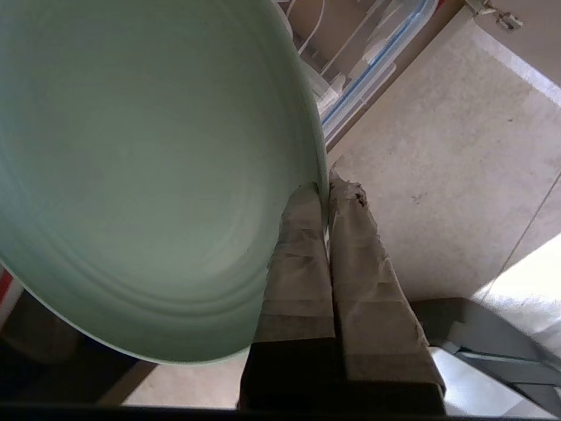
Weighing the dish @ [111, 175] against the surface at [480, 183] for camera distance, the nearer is the dish @ [111, 175].
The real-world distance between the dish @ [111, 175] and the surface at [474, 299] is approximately 66 cm.
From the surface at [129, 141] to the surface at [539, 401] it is 55 cm.
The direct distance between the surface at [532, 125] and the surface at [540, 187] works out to 10 cm.
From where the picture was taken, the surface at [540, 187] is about 57 cm away.
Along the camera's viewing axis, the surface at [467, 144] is 59 cm out.
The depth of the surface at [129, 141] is 18 cm.
